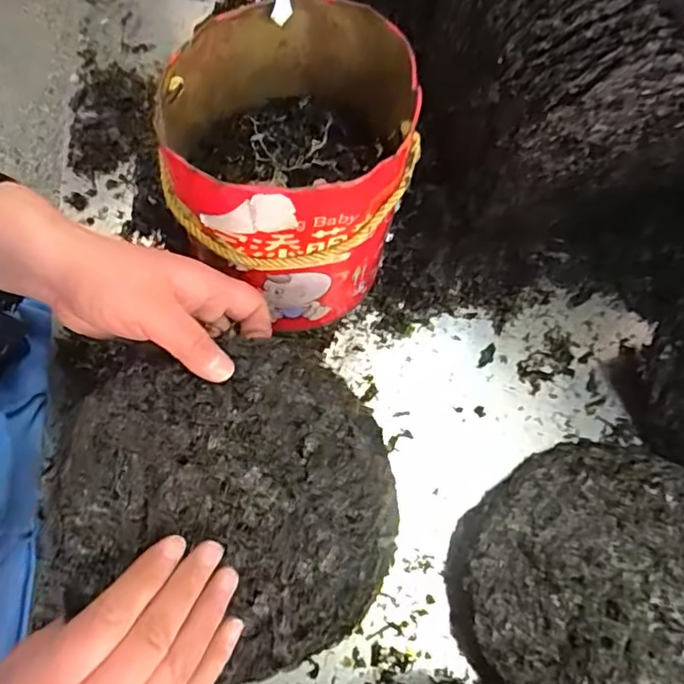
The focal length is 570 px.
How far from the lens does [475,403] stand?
468 mm

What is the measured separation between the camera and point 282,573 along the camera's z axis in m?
0.339

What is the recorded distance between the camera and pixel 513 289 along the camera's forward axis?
50.7 centimetres

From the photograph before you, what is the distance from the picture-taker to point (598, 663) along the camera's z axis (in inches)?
14.56

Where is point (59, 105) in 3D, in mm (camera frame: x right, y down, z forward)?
(-710, -588, 1349)

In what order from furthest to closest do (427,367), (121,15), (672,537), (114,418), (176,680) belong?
1. (121,15)
2. (427,367)
3. (672,537)
4. (114,418)
5. (176,680)

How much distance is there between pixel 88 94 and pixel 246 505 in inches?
17.65

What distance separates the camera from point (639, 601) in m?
0.386

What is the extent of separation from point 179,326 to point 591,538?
30.1 cm

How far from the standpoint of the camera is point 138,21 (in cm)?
59.7

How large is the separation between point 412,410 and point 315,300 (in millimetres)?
117

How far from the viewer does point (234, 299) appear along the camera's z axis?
1.159 ft

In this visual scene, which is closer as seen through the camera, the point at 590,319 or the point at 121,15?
the point at 590,319

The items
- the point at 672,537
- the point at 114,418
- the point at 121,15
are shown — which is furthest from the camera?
the point at 121,15

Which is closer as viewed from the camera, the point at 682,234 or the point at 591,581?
the point at 591,581

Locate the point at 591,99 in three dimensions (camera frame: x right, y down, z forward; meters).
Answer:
(0.149, -0.148, 0.364)

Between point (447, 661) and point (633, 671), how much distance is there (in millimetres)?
109

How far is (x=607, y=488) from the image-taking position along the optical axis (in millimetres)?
411

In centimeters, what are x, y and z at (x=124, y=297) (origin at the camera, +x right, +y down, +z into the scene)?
(-12.1, -2.4, 30.3)

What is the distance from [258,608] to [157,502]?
0.089 meters

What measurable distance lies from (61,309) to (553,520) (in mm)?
343

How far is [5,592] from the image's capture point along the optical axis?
1.194 ft
